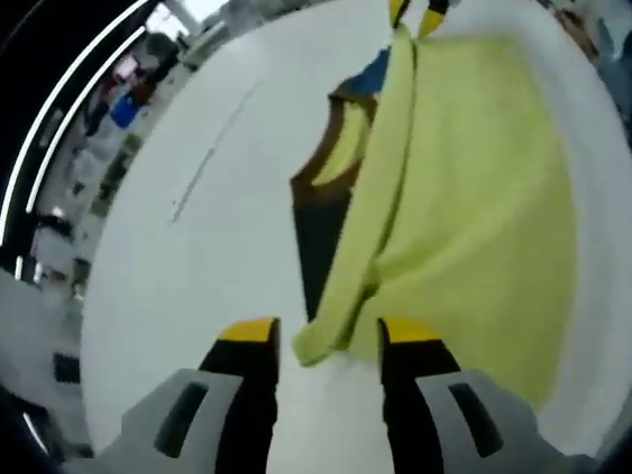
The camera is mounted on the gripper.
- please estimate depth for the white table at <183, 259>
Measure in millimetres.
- around 271 mm
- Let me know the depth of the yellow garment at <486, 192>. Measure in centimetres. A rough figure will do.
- around 14 cm
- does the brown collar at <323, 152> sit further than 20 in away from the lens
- no
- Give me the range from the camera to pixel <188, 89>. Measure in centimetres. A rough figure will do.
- around 65 cm
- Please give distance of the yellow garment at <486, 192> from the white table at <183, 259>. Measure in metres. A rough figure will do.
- around 0.33 m
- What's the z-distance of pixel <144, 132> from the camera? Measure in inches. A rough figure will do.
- around 60 in
